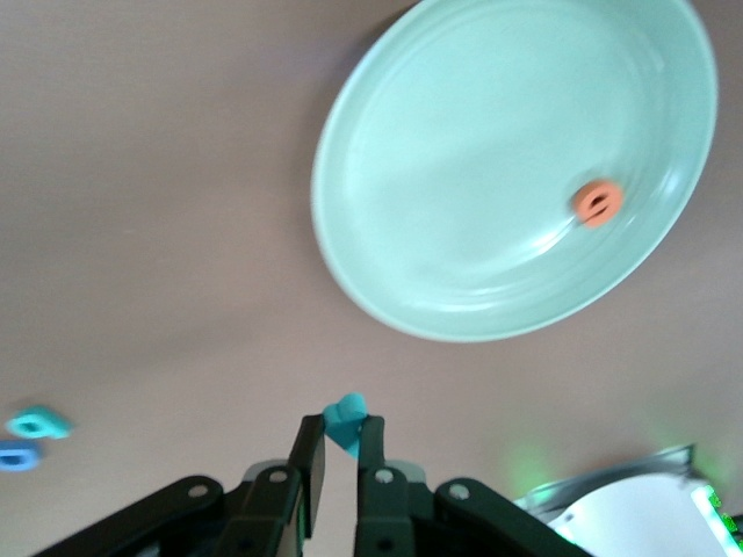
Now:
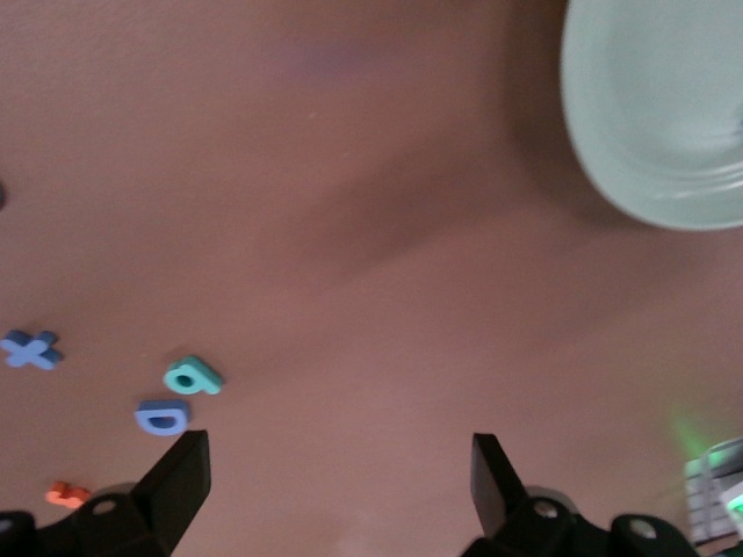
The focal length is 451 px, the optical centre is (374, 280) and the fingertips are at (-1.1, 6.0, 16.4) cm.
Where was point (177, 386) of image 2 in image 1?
[22, 431]
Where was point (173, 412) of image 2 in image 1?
[19, 452]
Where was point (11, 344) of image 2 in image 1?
out of view
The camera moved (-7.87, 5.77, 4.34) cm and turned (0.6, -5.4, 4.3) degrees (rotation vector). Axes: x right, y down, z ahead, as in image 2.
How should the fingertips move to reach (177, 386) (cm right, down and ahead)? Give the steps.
Same point in image 1: (22, 431)
Lens distortion: small
Corrected for the turn = (22, 431) rotated by (-0.6, 5.4, -4.3) degrees = (96, 449)
Shift in x = 96 − 177 = -81 px
Pixels from centre = 96 − 374 = -278 px
Depth = (focal length × move right − pixels from centre × move ahead) / shift = (451 × (-7.87) − (-278) × 4.34) / (-81) = (-3549.37 − (-1206.52)) / (-81) = -2342.85 / (-81) = 28.9 cm
Right of the camera = (x − centre x) × depth / focal length = (177 − 374) × 28.9 / 451 = -12.6 cm
Down from the camera = (y − centre y) × depth / focal length = (386 − 280) × 28.9 / 451 = 6.8 cm
Offset = (right, down, depth) − fingertips = (-12.6, 6.8, 28.9) − (-1.1, 6.0, 16.4) = (-11.5, 0.8, 12.5) cm
Would closing now pinch that exact spot? no
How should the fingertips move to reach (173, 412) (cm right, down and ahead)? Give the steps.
Same point in image 1: (19, 452)
Lens distortion: small
Corrected for the turn = (19, 452) rotated by (-0.6, 5.4, -4.3) degrees = (95, 469)
Shift in x = 95 − 173 = -78 px
Pixels from centre = 95 − 374 = -279 px
Depth = (focal length × move right − pixels from centre × move ahead) / shift = (451 × (-7.87) − (-279) × 4.34) / (-78) = (-3549.37 − (-1210.86)) / (-78) = -2338.51 / (-78) = 30.0 cm
Right of the camera ≈ -13.5 cm
Down from the camera ≈ 8.9 cm
Offset = (right, down, depth) − fingertips = (-13.5, 8.9, 30.0) − (-1.1, 6.0, 16.4) = (-12.4, 2.9, 13.6) cm
Would closing now pinch that exact spot? no
